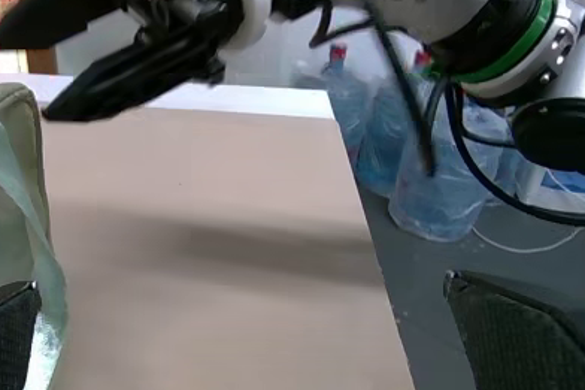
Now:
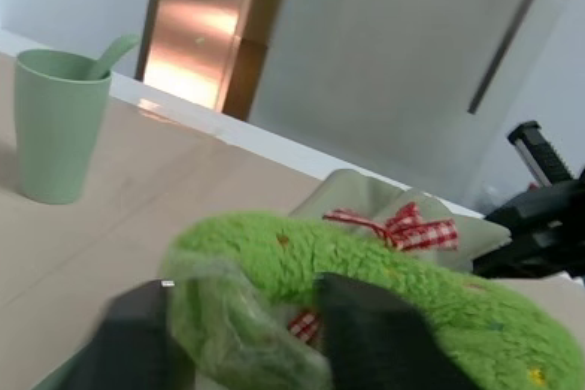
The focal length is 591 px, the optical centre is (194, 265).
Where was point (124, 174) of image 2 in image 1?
out of view
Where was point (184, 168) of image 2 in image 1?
out of view
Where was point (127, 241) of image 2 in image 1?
out of view
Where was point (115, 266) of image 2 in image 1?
out of view
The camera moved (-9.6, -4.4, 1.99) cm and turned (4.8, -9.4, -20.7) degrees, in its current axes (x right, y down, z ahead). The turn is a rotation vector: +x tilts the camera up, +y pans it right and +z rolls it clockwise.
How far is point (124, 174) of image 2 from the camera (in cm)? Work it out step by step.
In image 1: out of view, so can't triangulate
Depth ~ 54.0 cm
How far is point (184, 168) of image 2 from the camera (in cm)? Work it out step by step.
In image 1: out of view, so can't triangulate
Depth ~ 59.3 cm
